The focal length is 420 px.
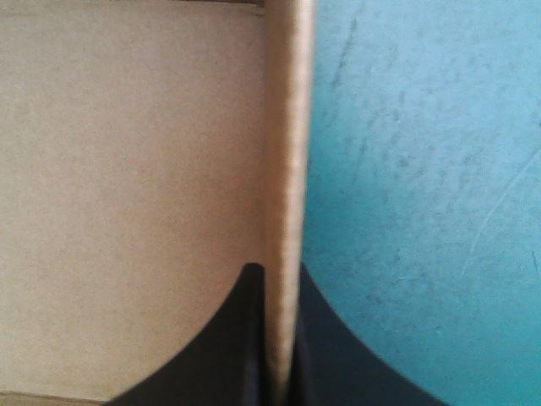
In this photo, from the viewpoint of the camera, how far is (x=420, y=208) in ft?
0.548

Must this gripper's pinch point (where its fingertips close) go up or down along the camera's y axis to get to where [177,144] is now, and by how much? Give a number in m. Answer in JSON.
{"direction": "up", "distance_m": 0.046}

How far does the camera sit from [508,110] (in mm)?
157

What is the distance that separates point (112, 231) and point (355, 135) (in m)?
0.102

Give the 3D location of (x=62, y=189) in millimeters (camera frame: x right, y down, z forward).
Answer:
(-79, 3, 161)

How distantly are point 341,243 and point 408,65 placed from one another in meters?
0.074

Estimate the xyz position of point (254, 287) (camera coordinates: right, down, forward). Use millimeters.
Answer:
(-4, 25, 101)

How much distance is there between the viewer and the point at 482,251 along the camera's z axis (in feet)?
0.553

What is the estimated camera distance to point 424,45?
155mm

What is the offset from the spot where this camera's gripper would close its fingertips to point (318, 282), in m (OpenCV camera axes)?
(0.019, 0.010, 0.054)

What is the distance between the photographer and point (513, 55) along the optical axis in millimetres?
153

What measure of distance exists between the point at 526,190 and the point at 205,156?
123mm

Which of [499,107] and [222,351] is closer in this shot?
[222,351]

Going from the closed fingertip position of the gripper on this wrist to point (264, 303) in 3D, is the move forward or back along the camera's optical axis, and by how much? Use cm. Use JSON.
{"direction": "back", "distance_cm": 2.7}

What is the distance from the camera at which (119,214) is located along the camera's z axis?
0.162 m

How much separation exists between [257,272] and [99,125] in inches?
3.37

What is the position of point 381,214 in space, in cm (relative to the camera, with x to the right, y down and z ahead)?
(4.5, 1.3, 16.9)

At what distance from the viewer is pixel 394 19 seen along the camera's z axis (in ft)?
0.505

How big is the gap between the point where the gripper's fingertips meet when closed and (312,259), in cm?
5.5

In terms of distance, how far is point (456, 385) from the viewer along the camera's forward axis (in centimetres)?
18.1

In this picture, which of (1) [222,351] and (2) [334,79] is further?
(2) [334,79]

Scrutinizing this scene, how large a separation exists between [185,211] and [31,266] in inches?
2.78

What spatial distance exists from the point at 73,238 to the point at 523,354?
0.191 m

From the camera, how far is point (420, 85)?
158 millimetres
